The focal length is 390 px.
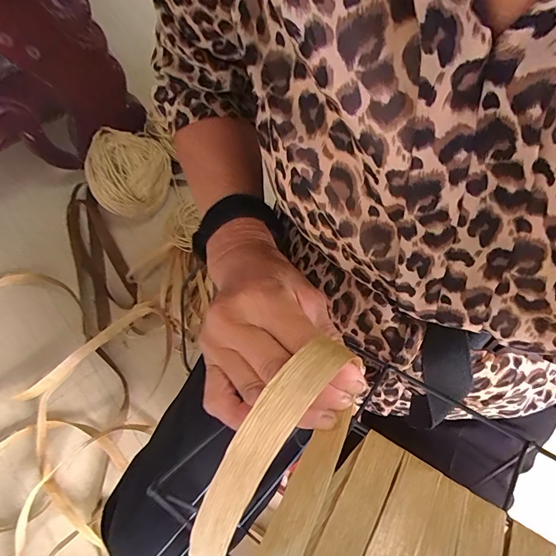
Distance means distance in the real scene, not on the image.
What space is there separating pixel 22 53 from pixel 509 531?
903 millimetres

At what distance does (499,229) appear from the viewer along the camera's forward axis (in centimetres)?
16.7

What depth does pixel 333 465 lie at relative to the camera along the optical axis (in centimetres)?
20.8

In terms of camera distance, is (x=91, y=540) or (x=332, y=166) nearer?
(x=332, y=166)

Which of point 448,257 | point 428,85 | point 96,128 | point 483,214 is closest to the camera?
point 428,85

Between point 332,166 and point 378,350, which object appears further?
point 378,350

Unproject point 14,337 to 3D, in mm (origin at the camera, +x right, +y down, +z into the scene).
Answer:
(-564, 133, 877)

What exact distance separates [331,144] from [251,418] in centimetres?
14.1

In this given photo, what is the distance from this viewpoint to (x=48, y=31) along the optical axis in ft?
2.381

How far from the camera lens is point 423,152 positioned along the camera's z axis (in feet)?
0.524

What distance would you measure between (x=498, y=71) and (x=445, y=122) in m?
0.024

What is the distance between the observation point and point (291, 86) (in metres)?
0.206

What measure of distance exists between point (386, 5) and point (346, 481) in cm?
22.1

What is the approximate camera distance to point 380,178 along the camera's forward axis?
0.179m

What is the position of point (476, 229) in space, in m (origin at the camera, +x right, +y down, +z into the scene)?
(0.091, -0.022, 0.172)

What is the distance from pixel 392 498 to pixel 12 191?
116.8 centimetres

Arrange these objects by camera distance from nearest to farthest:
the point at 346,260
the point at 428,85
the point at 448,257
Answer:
the point at 428,85, the point at 448,257, the point at 346,260

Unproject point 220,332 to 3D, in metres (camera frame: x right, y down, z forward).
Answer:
(-0.033, 0.034, 0.232)

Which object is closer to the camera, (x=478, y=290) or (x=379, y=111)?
(x=379, y=111)

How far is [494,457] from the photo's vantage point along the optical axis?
13.92 inches

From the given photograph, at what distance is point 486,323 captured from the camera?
19.1 centimetres

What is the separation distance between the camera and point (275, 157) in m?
0.241

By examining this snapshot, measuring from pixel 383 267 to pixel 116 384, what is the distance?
75.6 cm
